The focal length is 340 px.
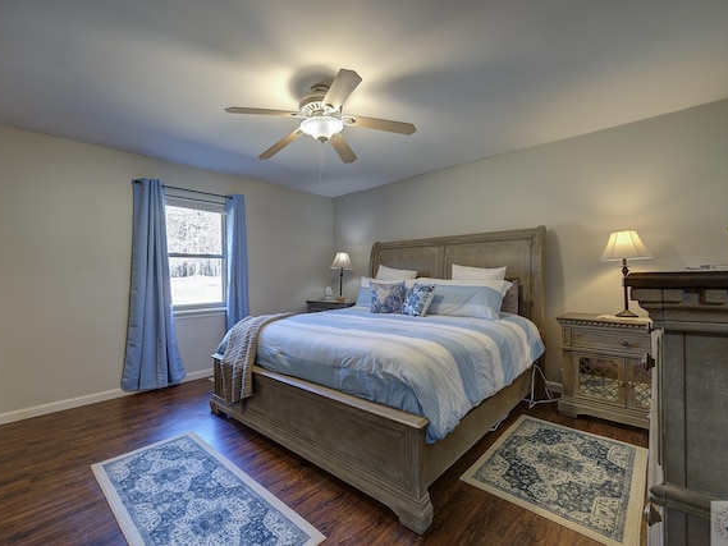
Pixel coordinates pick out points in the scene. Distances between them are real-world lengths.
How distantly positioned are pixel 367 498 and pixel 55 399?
2958 millimetres

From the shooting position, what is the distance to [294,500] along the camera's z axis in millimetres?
1789

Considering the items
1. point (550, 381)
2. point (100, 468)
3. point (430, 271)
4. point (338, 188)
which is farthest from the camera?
point (338, 188)

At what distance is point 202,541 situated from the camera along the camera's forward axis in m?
1.52

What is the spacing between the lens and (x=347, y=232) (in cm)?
520

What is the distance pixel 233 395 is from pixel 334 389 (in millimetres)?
996

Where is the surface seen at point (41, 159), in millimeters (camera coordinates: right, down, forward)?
(-2817, -993, 2874)

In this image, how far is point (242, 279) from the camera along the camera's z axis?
13.6ft

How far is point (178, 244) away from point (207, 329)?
1.04m

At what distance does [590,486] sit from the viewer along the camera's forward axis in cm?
192

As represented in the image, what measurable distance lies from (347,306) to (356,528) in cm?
283

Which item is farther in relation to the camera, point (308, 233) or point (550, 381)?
point (308, 233)

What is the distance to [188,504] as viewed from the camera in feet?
5.72

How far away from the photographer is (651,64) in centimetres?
216

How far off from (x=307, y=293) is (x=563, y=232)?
333cm

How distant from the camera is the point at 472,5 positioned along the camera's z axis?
5.40 feet

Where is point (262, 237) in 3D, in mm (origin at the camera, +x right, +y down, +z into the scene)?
(-1348, -474, 4481)

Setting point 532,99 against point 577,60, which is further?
point 532,99

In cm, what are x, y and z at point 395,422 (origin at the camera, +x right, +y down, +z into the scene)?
(15, 72, 165)

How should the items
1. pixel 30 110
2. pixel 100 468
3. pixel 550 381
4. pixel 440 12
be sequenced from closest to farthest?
1. pixel 440 12
2. pixel 100 468
3. pixel 30 110
4. pixel 550 381

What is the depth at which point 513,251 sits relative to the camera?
11.5ft

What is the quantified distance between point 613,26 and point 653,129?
1.52 m
